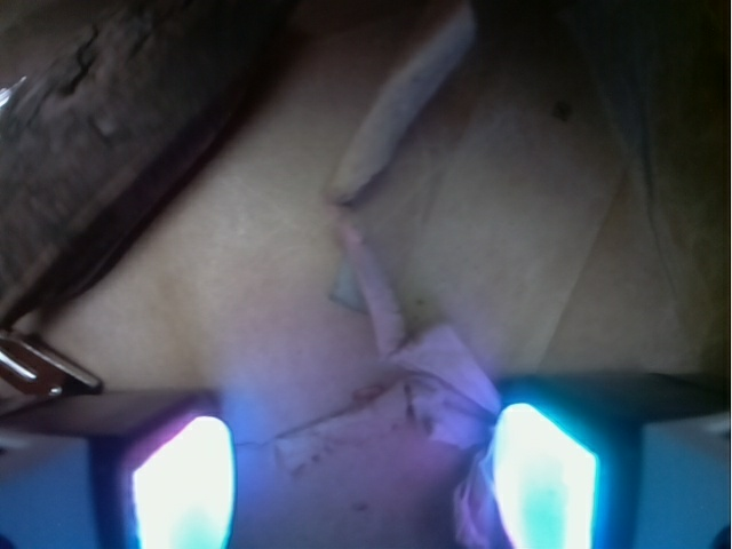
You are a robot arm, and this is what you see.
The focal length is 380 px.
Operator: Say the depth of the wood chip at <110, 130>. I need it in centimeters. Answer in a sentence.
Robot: The wood chip at <110, 130> is at a depth of 5.5 centimeters.
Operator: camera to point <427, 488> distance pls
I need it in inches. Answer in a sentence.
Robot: From the lens, point <427, 488> is about 2.5 inches away.
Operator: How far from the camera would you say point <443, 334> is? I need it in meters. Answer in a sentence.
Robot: The camera sees point <443, 334> at a depth of 0.065 meters.
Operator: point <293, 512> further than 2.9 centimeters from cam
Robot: Yes.
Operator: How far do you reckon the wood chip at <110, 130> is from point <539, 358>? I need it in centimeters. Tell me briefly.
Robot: Straight-line distance, the wood chip at <110, 130> to point <539, 358>: 7.9 centimeters.
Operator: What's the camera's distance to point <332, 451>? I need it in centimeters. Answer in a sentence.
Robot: The camera is separated from point <332, 451> by 6.3 centimeters.
